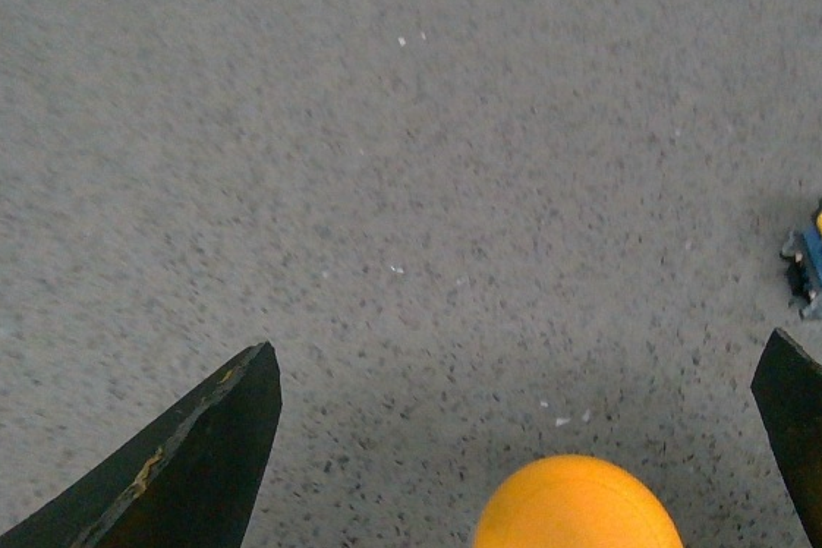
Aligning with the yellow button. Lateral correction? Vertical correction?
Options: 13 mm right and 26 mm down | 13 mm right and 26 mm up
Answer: 13 mm right and 26 mm down
